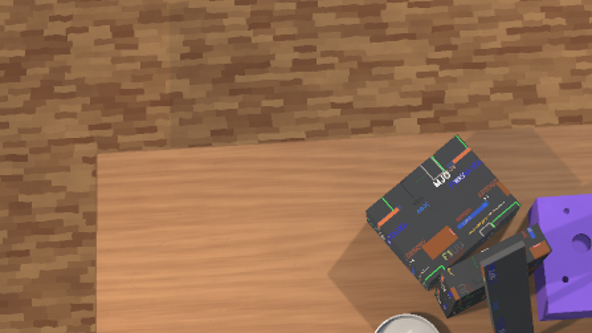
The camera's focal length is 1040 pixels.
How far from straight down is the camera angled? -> 15 degrees
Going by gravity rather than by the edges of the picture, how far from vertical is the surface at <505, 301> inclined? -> 20 degrees
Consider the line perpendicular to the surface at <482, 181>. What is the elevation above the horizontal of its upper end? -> 90 degrees
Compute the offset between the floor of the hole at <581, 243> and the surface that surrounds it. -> 0.7 cm
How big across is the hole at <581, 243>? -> 2.2 cm
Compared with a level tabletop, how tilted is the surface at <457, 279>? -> 0 degrees
